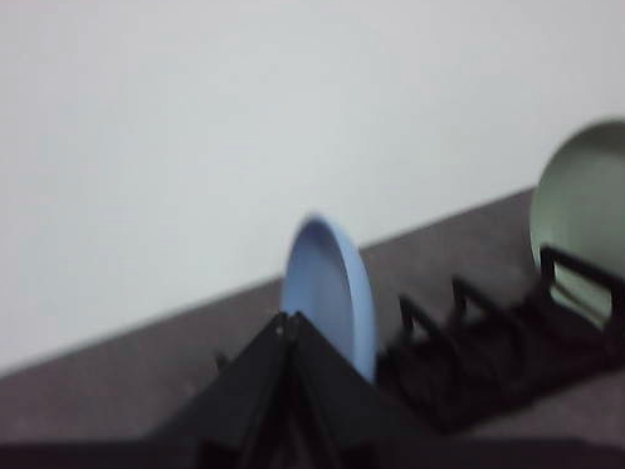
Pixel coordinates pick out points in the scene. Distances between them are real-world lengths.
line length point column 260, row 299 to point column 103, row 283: 0.21m
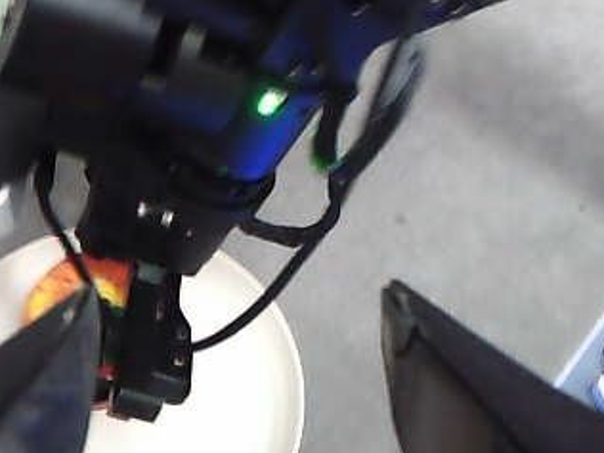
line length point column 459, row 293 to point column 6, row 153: 0.32m
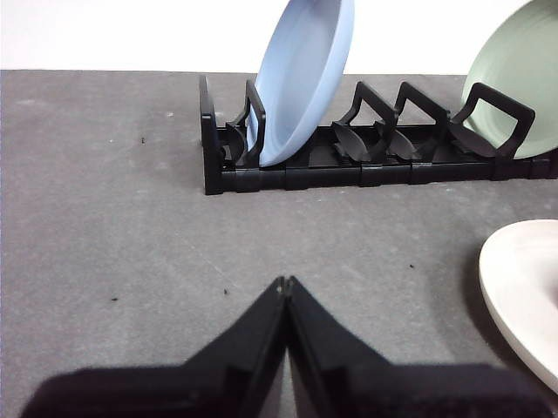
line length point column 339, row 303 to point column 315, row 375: 0.20m
